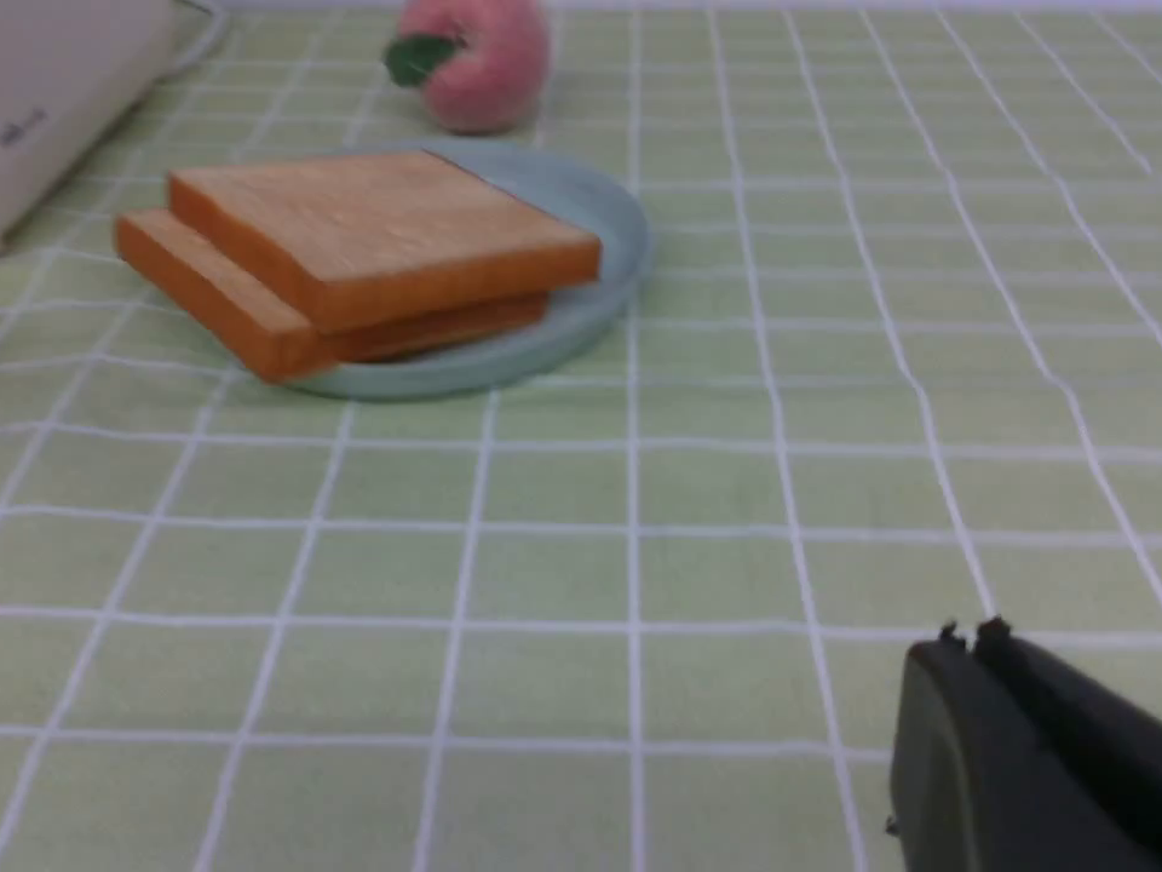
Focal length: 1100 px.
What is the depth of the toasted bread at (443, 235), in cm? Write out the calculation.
Real size ≈ 12.4 cm
Opposite edges: (226, 254), (571, 224)
Size in pixels = √((571 - 226)² + (254 - 224)²) = 346 px
Distance = focal length · real size / size in pixels = 1100 · 12.4 / 346 = 39.4 cm
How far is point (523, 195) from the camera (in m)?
0.49
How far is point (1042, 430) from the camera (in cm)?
35.8
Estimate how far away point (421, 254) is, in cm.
36.6
